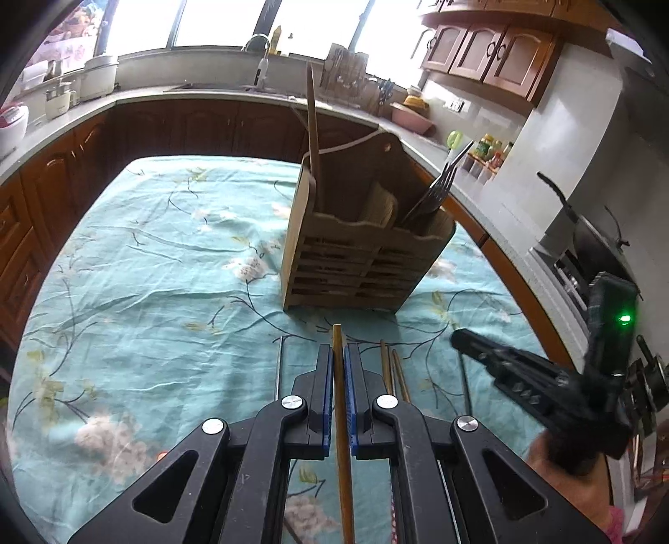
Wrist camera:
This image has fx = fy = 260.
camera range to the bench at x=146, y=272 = 0.228 meters
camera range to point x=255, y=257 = 0.294 meters
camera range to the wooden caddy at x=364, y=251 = 0.226 meters
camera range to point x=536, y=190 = 0.691 meters
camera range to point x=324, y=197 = 0.231 meters
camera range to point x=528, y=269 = 0.477 meters
